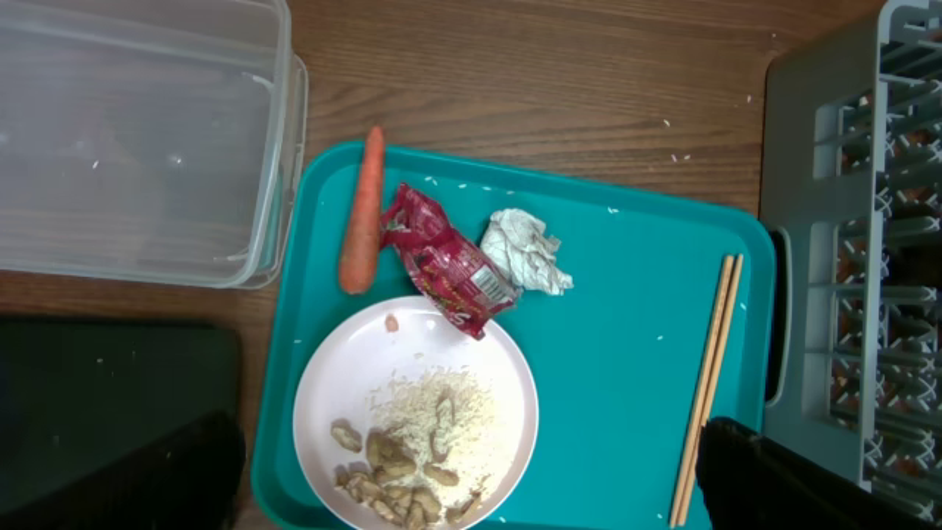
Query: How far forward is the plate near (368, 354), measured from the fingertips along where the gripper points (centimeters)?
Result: 23.6 cm.
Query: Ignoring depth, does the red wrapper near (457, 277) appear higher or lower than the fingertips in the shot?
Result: Higher.
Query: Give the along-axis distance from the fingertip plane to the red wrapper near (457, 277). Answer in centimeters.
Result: 25.9 cm.
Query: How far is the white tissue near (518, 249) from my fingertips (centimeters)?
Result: 27.5 cm.
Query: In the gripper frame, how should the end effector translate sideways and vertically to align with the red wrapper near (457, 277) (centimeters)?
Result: 1.1 cm to the left, 9.9 cm down.
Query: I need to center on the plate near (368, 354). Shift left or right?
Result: Left.
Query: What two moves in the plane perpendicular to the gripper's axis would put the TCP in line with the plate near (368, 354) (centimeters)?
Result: 8.1 cm to the left, 15.5 cm down.
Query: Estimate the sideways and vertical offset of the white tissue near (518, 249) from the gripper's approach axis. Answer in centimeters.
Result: 3.6 cm to the right, 7.6 cm down.
